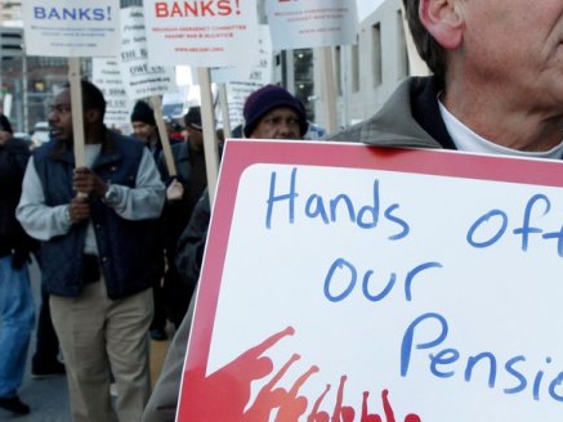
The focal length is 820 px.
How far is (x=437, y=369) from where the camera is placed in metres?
1.18

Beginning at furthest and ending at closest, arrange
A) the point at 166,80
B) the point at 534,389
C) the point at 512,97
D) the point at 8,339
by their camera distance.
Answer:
the point at 166,80 > the point at 8,339 > the point at 512,97 > the point at 534,389

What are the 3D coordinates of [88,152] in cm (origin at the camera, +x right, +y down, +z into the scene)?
(-101, -31, 451)

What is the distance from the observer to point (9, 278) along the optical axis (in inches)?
232

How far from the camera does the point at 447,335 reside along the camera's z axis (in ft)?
3.90

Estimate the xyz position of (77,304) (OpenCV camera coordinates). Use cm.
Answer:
(-103, 47, 439)

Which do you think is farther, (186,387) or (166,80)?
(166,80)

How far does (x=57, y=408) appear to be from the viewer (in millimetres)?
5898

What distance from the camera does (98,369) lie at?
4439 mm

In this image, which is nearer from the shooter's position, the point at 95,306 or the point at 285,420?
the point at 285,420

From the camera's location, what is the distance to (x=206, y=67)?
431cm

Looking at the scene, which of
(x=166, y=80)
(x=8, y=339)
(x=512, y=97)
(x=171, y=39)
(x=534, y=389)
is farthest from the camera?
(x=166, y=80)

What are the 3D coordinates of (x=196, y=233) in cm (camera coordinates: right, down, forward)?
(-37, 10, 371)

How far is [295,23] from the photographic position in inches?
180

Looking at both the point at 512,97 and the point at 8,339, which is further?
the point at 8,339

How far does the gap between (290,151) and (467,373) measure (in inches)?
18.4

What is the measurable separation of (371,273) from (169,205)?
4918mm

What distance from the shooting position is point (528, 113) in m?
1.40

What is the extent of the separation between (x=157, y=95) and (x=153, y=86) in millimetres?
860

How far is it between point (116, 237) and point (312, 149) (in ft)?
10.3

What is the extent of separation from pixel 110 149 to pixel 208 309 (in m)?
3.36

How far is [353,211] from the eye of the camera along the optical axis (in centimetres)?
131

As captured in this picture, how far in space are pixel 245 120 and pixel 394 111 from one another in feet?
9.10
